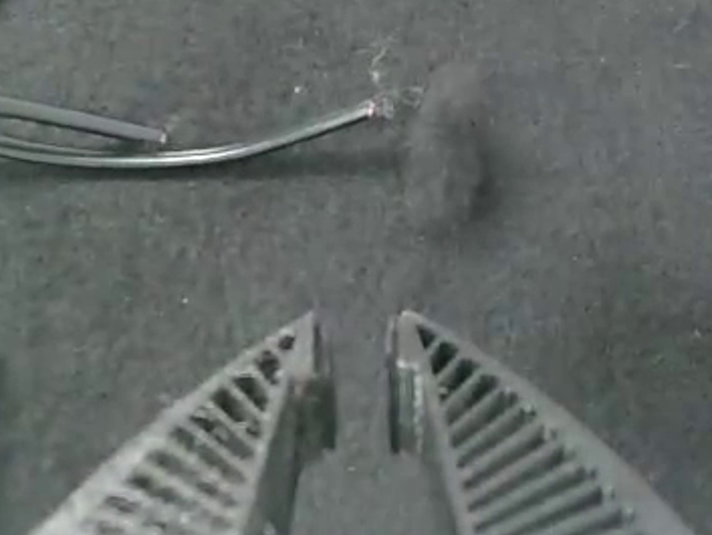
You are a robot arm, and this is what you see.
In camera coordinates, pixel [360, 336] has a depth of 0.196 meters.
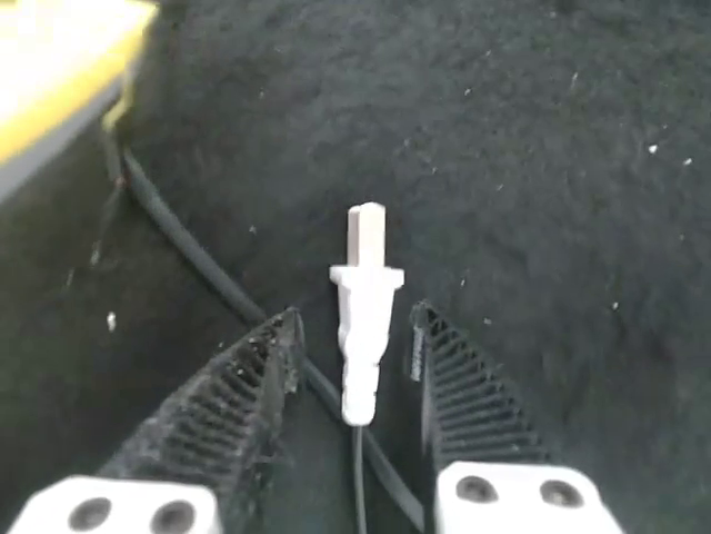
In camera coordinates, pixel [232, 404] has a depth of 0.091 meters.
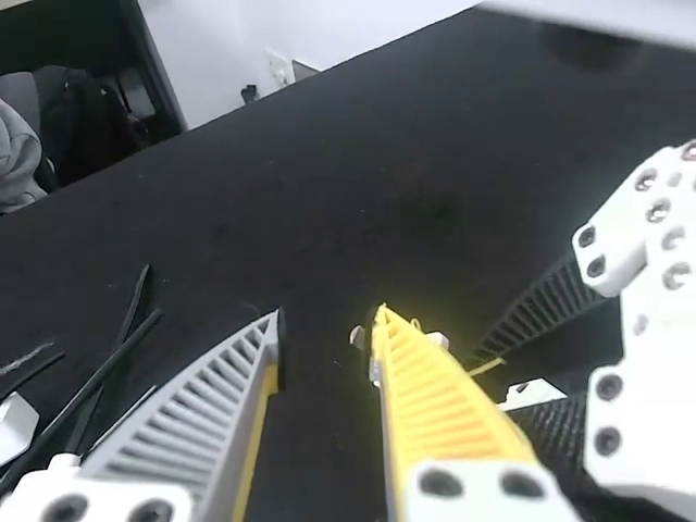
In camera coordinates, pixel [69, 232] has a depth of 0.430 meters.
